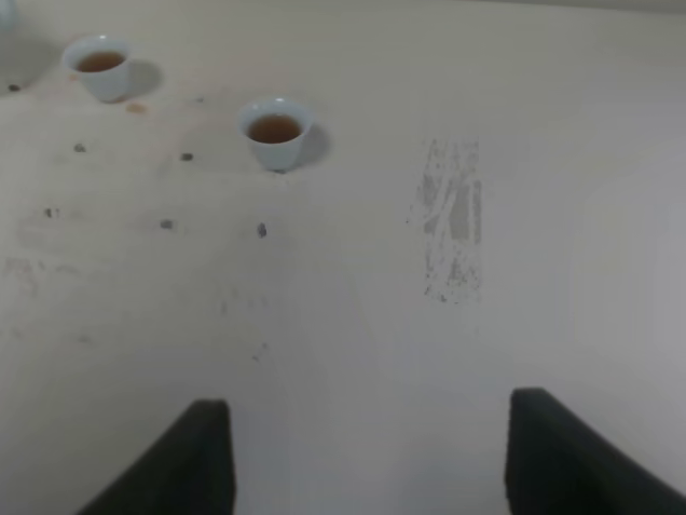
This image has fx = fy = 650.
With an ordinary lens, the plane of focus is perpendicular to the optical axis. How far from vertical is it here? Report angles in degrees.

51 degrees

